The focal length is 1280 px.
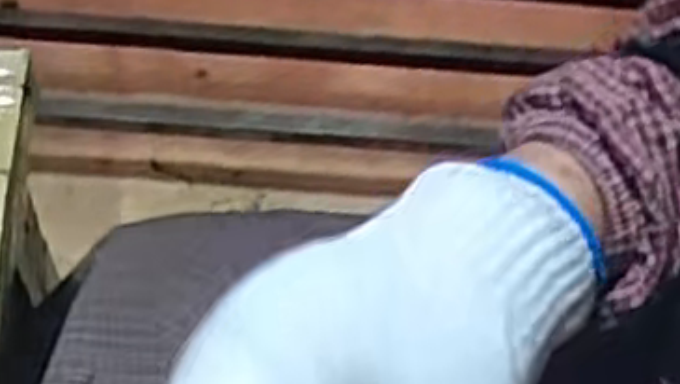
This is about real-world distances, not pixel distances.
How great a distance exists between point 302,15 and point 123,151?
0.225 meters

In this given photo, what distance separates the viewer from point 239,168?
3.963ft

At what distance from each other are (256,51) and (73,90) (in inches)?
7.56

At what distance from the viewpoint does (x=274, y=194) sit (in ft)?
4.000

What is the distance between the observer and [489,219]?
0.347 m

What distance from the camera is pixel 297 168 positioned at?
48.06 inches

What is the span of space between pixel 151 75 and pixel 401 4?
9.98 inches

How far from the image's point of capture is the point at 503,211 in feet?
1.137

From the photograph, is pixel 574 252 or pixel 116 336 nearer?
pixel 574 252

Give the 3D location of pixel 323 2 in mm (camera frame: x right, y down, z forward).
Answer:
(-16, -183, 1231)

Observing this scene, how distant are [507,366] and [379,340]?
0.112ft

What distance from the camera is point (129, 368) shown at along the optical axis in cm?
56.5

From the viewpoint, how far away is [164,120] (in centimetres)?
109.4

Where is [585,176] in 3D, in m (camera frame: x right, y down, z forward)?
(0.069, -0.005, 0.362)

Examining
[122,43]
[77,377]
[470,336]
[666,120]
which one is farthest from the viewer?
[122,43]

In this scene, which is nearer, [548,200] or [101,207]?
[548,200]

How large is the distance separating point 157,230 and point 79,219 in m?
0.611

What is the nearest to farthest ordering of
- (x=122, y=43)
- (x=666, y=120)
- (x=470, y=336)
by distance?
(x=470, y=336) < (x=666, y=120) < (x=122, y=43)

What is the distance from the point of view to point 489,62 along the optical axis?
1167 mm

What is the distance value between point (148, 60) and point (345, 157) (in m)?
0.207

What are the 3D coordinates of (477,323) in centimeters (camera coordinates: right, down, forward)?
(3.5, 3.3, 32.9)

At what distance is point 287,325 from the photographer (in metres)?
0.324

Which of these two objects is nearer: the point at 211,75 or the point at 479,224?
the point at 479,224
